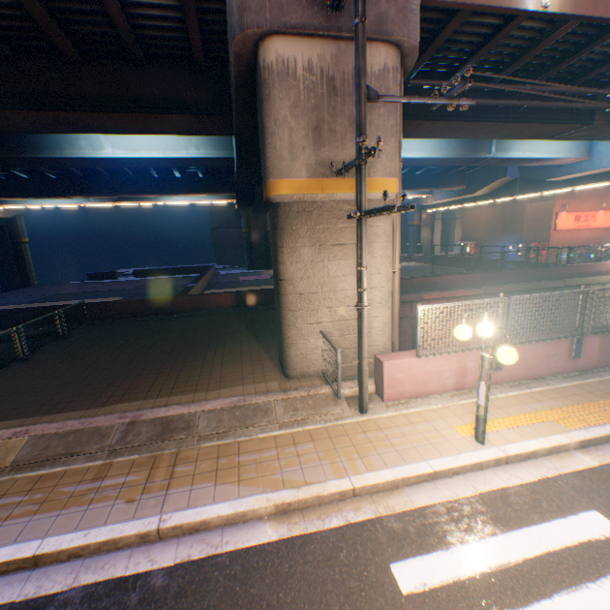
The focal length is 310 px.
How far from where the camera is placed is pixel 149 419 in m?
6.47

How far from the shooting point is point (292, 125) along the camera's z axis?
687 cm

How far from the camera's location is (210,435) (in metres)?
6.14

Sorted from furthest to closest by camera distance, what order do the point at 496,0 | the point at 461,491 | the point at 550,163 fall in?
the point at 550,163 → the point at 496,0 → the point at 461,491

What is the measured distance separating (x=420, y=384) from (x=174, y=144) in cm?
1514

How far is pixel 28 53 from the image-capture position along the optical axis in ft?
29.1

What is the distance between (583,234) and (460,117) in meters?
27.9

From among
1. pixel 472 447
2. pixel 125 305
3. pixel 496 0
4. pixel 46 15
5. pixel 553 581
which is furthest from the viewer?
pixel 125 305

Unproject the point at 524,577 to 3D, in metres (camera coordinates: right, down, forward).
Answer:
(2.56, 3.19, 3.63)

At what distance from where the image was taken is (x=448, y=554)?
393 centimetres

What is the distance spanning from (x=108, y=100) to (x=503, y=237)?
3747 cm

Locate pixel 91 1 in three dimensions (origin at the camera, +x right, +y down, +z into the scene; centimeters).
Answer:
(-518, -736, 750)

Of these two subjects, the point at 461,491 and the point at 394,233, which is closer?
the point at 461,491

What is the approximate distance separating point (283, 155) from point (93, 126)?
319 inches

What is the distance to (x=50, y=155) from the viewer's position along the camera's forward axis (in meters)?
13.9

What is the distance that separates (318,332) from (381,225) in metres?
3.15

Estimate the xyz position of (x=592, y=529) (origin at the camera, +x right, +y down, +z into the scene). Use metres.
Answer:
(3.85, 3.01, 4.17)

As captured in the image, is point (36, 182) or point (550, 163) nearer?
point (550, 163)

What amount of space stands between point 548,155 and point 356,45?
66.7 feet

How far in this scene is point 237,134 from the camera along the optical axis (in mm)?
9635

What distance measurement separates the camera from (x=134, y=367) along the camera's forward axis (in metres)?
9.40

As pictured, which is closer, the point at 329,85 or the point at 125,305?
the point at 329,85

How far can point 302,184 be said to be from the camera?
7157mm
